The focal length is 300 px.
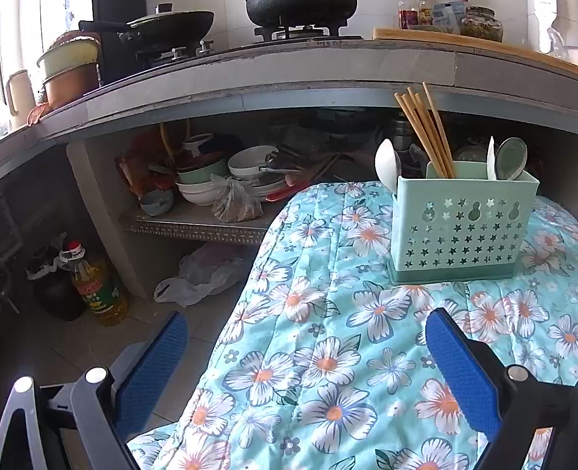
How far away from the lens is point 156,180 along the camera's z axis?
923mm

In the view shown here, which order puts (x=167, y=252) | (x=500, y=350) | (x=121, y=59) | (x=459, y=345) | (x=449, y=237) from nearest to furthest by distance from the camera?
(x=459, y=345) < (x=500, y=350) < (x=449, y=237) < (x=121, y=59) < (x=167, y=252)

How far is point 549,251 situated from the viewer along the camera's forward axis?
333mm

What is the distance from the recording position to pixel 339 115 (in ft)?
2.71

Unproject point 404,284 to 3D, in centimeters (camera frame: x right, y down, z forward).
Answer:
(14.3, 6.2, 34.7)

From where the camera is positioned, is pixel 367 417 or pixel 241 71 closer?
pixel 367 417

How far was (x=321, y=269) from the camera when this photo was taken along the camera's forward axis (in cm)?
38.4

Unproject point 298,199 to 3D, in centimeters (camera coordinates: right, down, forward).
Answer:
(1.7, -6.6, 54.9)

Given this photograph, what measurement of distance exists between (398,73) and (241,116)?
813 millimetres

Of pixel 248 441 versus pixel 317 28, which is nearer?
pixel 248 441

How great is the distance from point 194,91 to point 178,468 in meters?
0.56

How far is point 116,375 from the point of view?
0.230 feet

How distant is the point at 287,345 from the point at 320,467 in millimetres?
137

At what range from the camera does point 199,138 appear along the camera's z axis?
1.11m

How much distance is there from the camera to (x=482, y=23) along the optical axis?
49.4cm

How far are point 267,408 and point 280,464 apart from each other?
57mm

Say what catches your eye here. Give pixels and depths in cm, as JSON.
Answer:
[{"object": "floral-quilted table", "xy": [355, 384], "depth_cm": 25.2}, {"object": "oil bottle", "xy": [97, 287], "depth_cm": 89.2}, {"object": "green spoon", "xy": [512, 159], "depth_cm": 28.9}, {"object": "mint-green perforated utensil holder", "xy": [464, 226], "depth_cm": 30.1}]

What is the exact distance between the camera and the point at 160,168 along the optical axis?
1002mm
